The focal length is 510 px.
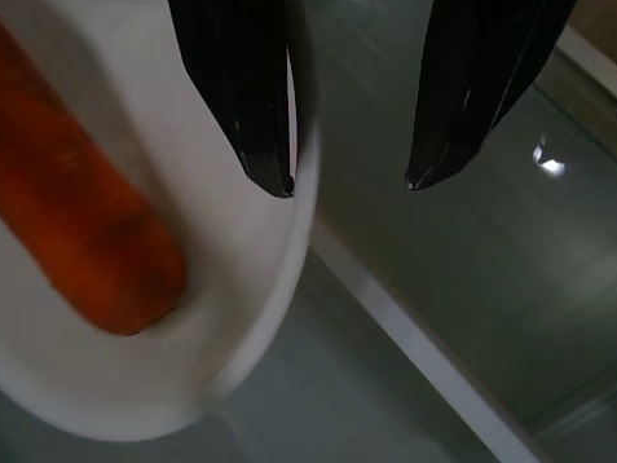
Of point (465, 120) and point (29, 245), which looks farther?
point (29, 245)

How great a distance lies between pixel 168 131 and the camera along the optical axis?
157 millimetres

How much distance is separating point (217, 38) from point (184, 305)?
0.096m

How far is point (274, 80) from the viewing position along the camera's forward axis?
3.06 inches

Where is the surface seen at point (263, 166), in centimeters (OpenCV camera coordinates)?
(-0.8, -1.1, 9.0)

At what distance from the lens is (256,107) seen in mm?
79

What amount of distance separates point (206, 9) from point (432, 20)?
33 millimetres

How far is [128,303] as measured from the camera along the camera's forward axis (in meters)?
0.150

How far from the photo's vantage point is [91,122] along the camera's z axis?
0.166 metres

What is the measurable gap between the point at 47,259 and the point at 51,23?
2.91 inches

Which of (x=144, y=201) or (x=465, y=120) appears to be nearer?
(x=465, y=120)

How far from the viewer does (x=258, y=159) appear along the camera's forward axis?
0.089m

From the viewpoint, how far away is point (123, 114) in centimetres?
16.5

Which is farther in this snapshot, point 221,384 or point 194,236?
point 194,236

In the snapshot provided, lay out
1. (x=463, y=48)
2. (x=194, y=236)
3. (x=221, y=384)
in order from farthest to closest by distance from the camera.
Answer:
(x=194, y=236) → (x=221, y=384) → (x=463, y=48)

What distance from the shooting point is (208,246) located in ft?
0.492

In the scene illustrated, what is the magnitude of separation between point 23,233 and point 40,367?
43 mm

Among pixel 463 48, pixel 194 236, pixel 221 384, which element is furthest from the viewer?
pixel 194 236

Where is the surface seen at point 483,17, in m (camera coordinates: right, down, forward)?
(0.022, -0.027, 0.066)

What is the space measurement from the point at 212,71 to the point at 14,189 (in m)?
0.111

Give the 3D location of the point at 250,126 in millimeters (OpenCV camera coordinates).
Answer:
(-9, -17, 82)

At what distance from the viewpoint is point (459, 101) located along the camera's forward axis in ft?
0.249
